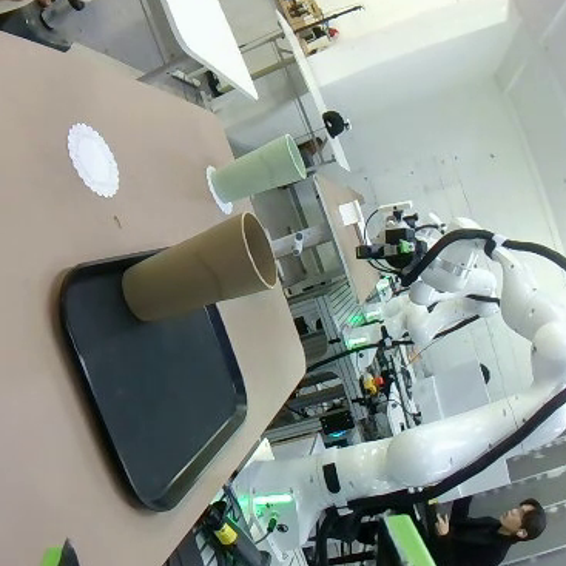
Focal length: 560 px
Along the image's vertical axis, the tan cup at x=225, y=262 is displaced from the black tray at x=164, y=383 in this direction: up.
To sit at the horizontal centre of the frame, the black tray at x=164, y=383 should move right.
